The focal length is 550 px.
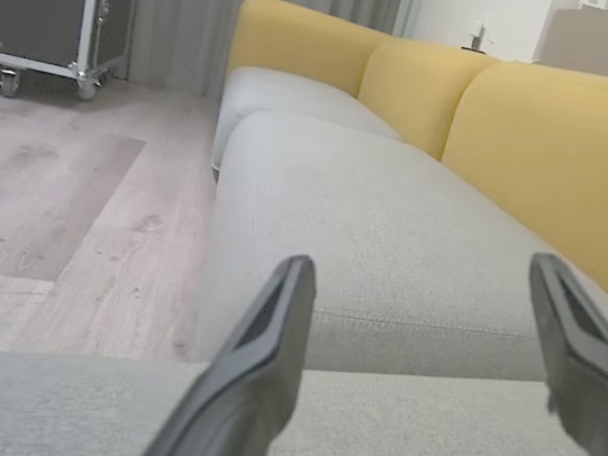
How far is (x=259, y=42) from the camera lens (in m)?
2.640

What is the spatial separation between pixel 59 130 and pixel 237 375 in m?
2.231

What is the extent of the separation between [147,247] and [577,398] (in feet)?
4.469

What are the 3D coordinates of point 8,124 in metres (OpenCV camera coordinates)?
(-0.972, -0.349, 2.045)

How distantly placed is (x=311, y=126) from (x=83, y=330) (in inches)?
26.02

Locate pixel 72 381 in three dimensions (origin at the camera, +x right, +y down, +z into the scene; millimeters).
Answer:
(-127, 86, 335)

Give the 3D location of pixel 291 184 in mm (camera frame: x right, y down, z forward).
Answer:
(-17, -67, 868)

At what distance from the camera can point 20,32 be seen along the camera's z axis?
228.7cm

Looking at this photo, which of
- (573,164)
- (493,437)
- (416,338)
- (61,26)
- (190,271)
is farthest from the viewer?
(61,26)

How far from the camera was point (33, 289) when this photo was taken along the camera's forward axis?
3.646 feet

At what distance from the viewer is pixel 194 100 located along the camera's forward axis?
10.718 feet

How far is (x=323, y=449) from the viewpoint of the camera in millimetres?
296

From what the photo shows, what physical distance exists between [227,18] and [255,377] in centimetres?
356.2

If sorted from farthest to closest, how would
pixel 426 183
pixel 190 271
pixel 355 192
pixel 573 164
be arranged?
pixel 190 271
pixel 426 183
pixel 573 164
pixel 355 192

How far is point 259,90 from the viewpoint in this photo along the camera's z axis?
194.4 cm

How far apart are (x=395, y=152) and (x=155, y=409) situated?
43.56 inches

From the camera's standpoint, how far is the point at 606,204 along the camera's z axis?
2.825 feet

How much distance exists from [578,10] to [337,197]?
1.252 metres

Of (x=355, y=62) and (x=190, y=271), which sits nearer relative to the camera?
(x=190, y=271)

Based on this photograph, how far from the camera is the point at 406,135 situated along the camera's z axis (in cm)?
187.1

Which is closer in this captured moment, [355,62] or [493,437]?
[493,437]

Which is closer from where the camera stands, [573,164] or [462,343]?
[462,343]

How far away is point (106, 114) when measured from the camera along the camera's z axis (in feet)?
8.244
